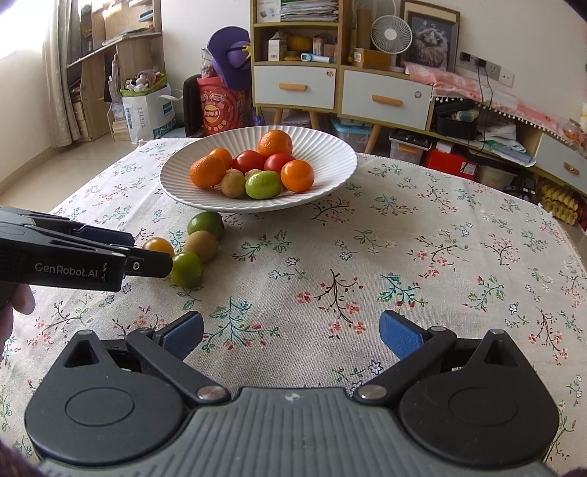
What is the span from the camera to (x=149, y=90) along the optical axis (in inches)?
45.55

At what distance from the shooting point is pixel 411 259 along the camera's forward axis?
0.22 meters

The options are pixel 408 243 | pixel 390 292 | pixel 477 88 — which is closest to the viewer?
pixel 390 292

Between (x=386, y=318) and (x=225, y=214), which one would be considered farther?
(x=225, y=214)

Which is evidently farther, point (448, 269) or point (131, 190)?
point (131, 190)

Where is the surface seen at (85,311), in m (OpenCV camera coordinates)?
(-0.168, 0.051, 0.173)

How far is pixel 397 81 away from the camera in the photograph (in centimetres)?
83.7

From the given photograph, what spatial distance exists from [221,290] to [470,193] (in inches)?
13.08

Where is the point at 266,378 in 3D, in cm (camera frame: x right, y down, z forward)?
(-1.4, 7.5, 14.6)

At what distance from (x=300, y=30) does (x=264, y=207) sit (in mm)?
1229

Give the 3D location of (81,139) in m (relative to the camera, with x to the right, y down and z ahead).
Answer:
(-1.674, -0.878, 1.566)

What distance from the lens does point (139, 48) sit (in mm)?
1152

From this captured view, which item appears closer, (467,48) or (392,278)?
(392,278)

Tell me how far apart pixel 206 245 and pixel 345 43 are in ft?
3.52

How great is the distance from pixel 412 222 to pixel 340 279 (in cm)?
11.5

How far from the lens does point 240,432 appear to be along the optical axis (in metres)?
0.04

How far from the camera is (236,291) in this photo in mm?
192

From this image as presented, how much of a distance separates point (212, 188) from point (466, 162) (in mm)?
1100

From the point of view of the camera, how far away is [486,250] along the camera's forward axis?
0.748 feet

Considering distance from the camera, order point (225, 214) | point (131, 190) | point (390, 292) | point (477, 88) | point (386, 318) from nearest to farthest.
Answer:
point (386, 318) → point (390, 292) → point (225, 214) → point (131, 190) → point (477, 88)

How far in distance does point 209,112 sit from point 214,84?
0.493 feet

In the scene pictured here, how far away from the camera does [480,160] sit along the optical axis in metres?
0.91

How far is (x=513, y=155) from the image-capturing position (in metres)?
0.79
